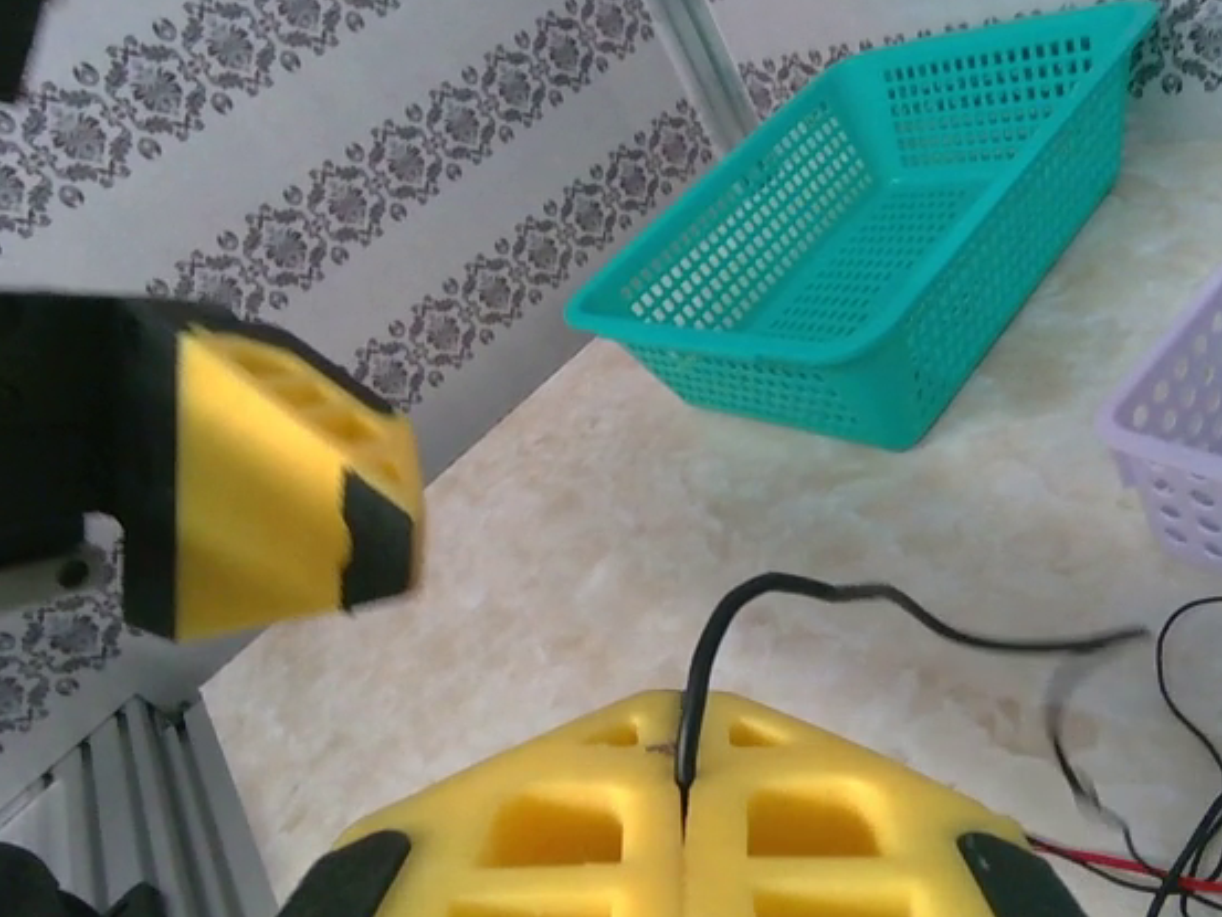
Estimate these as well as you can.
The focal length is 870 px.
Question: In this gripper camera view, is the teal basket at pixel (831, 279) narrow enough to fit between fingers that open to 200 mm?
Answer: no

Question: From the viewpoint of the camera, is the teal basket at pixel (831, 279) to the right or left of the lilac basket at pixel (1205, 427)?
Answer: left

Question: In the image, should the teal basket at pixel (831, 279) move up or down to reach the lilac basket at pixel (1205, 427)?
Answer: down

